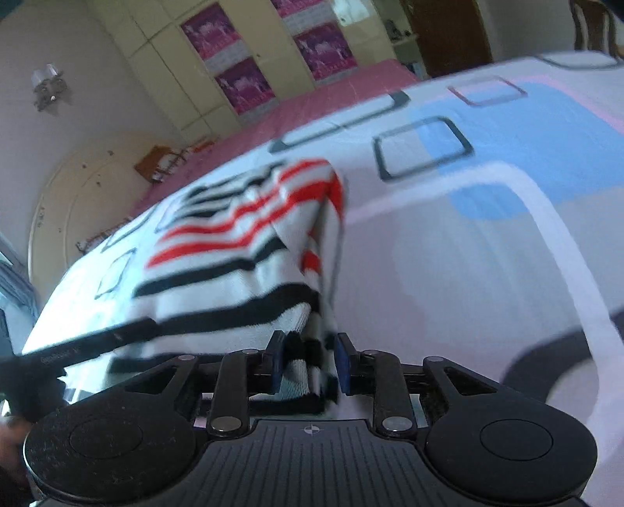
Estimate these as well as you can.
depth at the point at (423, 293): 177 mm
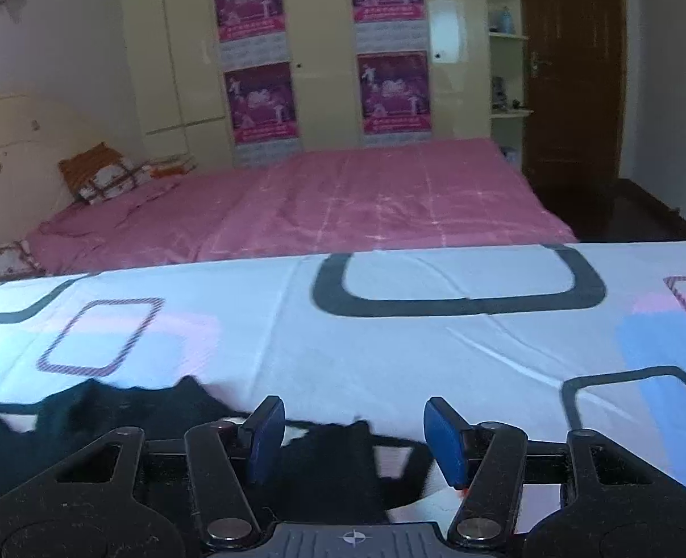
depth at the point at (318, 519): 170 mm
